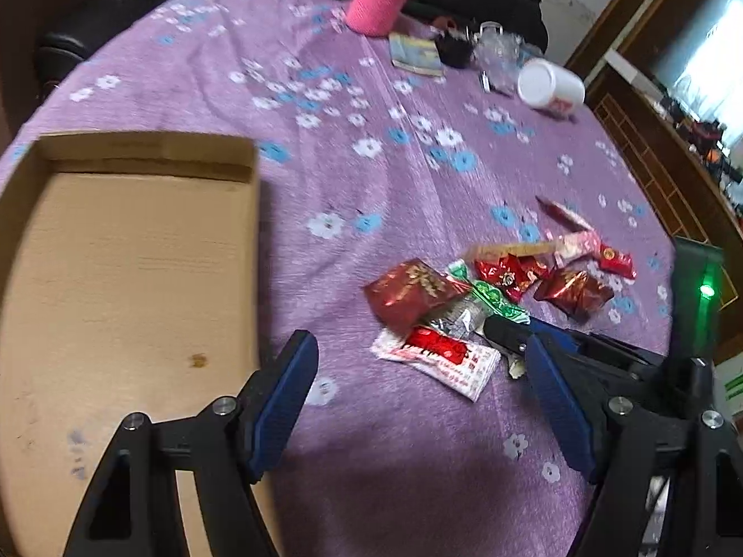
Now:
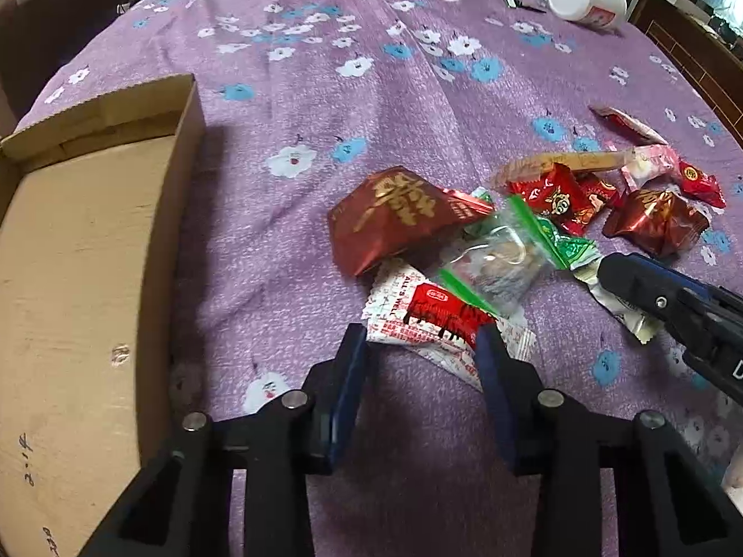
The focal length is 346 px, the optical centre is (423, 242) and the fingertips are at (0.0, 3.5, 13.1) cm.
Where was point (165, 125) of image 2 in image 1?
[221, 171]
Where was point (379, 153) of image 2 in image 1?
[389, 229]
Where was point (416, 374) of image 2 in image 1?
[410, 380]
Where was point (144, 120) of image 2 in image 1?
[202, 163]
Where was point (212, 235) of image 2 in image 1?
[272, 276]
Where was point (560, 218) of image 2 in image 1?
[506, 287]
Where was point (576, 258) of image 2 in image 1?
[513, 318]
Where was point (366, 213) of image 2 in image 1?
[405, 288]
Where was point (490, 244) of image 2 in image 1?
[462, 302]
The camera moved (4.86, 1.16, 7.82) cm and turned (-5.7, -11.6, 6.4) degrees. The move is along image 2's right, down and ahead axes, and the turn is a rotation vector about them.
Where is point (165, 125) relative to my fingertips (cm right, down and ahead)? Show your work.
Match in image 1: (221, 171)
Lens distortion: too large to triangulate
Depth by eye ~ 15.7 cm
Right of the camera ~ -15.6 cm
Down from the camera ~ -7.1 cm
Offset = (right, down, depth) - fingertips = (-15.6, -7.1, 15.7) - (0.0, 3.5, 13.1) = (-15.6, -10.6, 2.6) cm
If I closed now, would that point be between the fingertips? no
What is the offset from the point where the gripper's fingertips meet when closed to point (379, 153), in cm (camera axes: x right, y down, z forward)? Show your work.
Match in image 1: (389, 229)
Lens distortion: small
Corrected for the turn = (389, 229) rotated by (5.7, 11.6, -6.4) degrees = (456, 194)
Shift in x = 456 - 379 = 77 px
Pixels from centre = 456 - 423 = 33 px
Depth = (focal length * move right - pixels from centre * move ahead) / shift = (346 * 4.86 - 33 * 7.82) / 77 = (1681.56 - 258.06) / 77 = 1423.5 / 77 = 18.5 cm
Right of the camera ~ -2.4 cm
Down from the camera ~ -4.9 cm
Offset = (right, down, depth) - fingertips = (-2.4, -4.9, 18.5) - (0.0, 3.5, 13.1) = (-2.4, -8.4, 5.4) cm
If I closed now, would that point be between the fingertips? no
